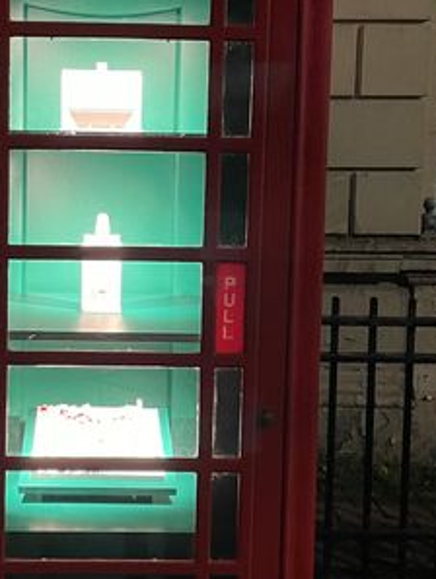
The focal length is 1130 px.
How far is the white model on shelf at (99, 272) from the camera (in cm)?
293.2
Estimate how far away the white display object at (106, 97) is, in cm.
284.2
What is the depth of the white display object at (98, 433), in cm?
292.0
